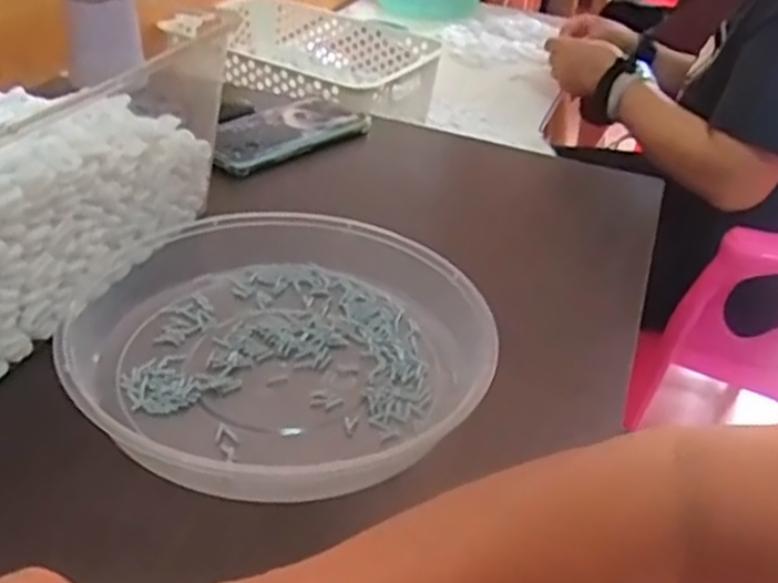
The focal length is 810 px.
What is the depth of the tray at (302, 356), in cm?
46.7
